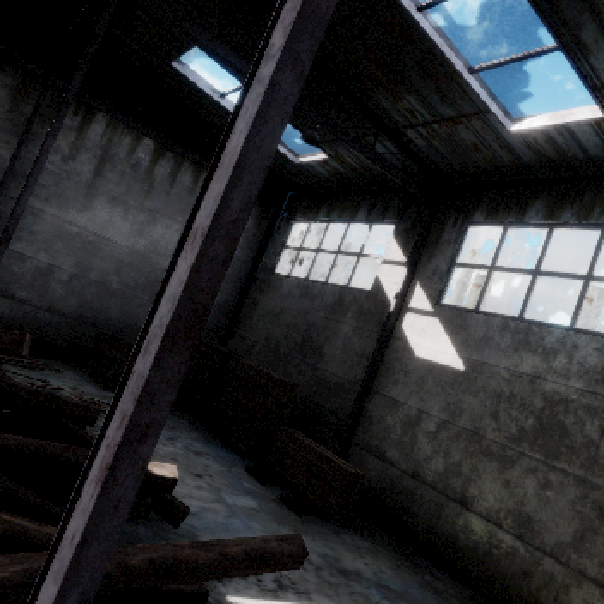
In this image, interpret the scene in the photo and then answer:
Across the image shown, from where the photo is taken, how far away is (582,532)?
8007 mm

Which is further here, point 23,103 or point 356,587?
point 23,103

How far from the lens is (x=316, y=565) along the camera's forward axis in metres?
7.88

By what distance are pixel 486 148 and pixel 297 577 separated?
8.73 m

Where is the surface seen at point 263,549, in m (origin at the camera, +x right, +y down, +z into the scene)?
(-0.35, 2.33, 5.16)

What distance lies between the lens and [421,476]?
10840 millimetres

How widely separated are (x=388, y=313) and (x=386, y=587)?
647cm

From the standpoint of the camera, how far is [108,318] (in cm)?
1775

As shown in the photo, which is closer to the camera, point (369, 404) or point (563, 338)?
point (563, 338)

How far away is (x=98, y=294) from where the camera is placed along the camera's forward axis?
17512 millimetres

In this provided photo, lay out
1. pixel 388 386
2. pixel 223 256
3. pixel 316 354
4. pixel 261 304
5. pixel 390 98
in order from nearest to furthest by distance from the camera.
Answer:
pixel 223 256 < pixel 390 98 < pixel 388 386 < pixel 316 354 < pixel 261 304

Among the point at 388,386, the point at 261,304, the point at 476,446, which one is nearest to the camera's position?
the point at 476,446

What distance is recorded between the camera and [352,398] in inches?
525

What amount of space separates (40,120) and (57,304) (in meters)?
5.22

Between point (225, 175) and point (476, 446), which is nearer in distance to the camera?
point (225, 175)

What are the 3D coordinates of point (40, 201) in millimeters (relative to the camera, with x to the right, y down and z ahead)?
(-7387, -2845, 16403)

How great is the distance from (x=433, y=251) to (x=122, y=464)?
38.6 ft

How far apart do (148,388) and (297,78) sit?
123 centimetres

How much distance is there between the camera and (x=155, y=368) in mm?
1901

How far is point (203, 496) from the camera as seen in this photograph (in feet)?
29.9

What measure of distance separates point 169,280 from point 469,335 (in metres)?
9.87

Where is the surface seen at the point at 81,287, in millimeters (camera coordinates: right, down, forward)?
(-6589, -421, 17236)

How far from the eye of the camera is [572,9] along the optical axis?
7057mm
